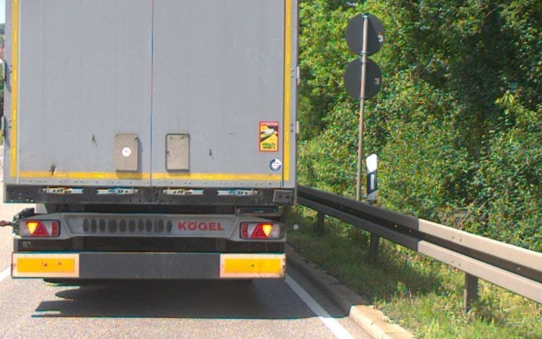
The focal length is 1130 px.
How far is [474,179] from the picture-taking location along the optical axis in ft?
57.2

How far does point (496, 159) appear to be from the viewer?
16.9 meters

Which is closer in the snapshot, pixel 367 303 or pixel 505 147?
pixel 367 303

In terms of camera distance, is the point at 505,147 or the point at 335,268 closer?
the point at 335,268

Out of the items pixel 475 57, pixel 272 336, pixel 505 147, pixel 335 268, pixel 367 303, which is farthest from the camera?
pixel 475 57

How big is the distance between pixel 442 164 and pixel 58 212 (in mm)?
8511

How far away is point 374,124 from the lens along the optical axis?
23.8 meters

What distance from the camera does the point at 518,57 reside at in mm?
17356

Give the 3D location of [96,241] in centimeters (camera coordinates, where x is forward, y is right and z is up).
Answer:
(1041, -162, -64)

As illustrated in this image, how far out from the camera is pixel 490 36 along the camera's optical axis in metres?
17.2

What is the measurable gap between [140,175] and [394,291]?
9.51ft

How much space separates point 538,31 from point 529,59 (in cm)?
40

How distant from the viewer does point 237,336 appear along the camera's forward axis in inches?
361

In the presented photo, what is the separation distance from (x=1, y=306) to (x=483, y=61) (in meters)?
9.73

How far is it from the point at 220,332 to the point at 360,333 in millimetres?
1145

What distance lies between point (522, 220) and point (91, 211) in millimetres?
5846

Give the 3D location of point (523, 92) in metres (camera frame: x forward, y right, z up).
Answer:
(16.74, 3.67, 1.08)

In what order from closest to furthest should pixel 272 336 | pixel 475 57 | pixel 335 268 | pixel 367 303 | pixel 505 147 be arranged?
1. pixel 272 336
2. pixel 367 303
3. pixel 335 268
4. pixel 505 147
5. pixel 475 57

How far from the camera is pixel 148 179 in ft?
31.7

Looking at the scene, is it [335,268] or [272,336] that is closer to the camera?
[272,336]

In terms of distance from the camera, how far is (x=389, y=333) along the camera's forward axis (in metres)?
8.86

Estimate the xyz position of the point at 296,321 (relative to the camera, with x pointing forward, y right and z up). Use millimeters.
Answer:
(9855, 219, -1251)

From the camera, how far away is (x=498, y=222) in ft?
49.8
